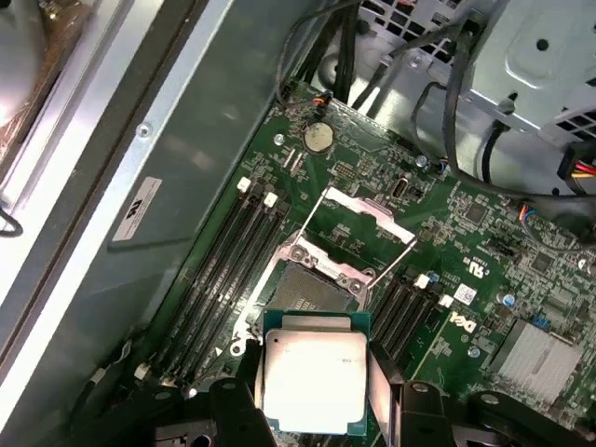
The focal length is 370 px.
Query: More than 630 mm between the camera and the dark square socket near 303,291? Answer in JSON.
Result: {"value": false}
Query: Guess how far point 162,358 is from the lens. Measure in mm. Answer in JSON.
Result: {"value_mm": 266}
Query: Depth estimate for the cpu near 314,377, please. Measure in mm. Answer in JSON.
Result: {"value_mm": 148}
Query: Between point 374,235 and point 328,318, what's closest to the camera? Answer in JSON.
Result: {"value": "point 328,318"}
